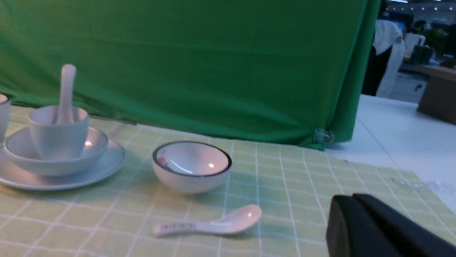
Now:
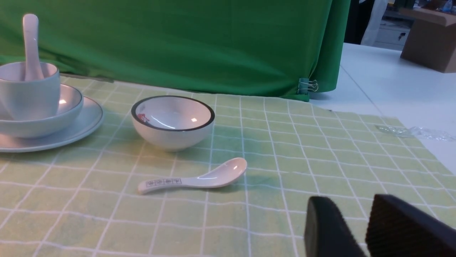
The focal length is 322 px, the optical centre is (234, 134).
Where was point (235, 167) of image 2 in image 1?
[249, 214]
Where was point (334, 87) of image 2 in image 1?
[350, 138]
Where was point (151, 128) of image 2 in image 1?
[171, 173]
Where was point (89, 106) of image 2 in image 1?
[113, 148]
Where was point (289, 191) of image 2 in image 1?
[303, 241]
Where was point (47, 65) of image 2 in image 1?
[78, 110]
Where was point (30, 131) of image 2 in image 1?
[56, 170]
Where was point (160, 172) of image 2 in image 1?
[175, 215]
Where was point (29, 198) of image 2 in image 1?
[49, 235]
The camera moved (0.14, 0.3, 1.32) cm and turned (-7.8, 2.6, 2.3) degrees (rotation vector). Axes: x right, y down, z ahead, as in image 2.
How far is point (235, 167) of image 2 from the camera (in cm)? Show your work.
Match in image 1: (249, 214)
Lens distortion: small
Corrected for the turn = (249, 214) rotated by (7.8, -2.6, -2.3) degrees = (236, 168)
Disparity in x = 236 − 235 = 1 px, too small to triangulate
Estimated depth ≈ 37.0 cm
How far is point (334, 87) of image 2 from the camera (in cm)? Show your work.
Match in image 1: (350, 138)
Lens distortion: small
Corrected for the turn = (350, 138) rotated by (7.8, -2.6, -2.3) degrees = (334, 90)
Disparity in y = 90 − 87 = 3 px, too small to triangulate
Estimated depth ≈ 66.4 cm
